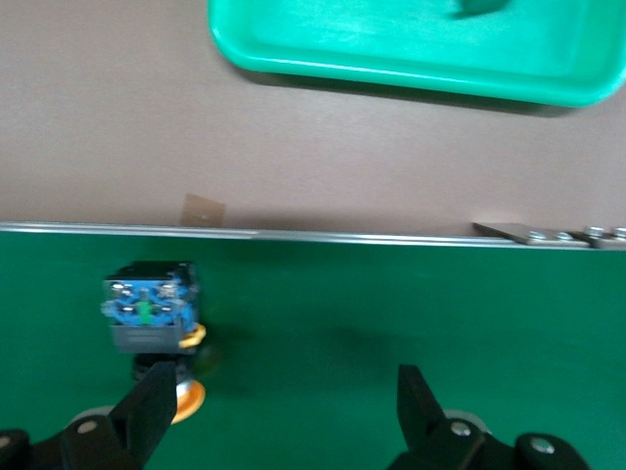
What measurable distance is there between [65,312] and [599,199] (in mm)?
345

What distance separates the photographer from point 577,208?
26.2 centimetres

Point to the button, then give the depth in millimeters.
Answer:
(152, 313), 177 millimeters

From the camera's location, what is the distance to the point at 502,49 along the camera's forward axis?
24.2 centimetres

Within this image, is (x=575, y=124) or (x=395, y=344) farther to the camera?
(x=575, y=124)

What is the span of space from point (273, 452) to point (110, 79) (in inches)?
10.17

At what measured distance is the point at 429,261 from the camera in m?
0.198

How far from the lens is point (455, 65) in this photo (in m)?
0.243

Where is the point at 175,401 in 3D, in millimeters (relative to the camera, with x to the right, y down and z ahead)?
(-56, 66, 150)

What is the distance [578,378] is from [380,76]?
0.207 metres

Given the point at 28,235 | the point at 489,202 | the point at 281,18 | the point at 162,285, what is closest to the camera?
the point at 162,285

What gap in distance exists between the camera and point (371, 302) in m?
0.202

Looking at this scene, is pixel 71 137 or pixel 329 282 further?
pixel 71 137

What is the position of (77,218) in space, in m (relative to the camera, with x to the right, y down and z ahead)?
(-0.170, -0.013, 0.269)

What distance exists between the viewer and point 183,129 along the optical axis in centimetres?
25.6

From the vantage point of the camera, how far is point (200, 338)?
193 millimetres

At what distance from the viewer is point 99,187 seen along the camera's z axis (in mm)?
264
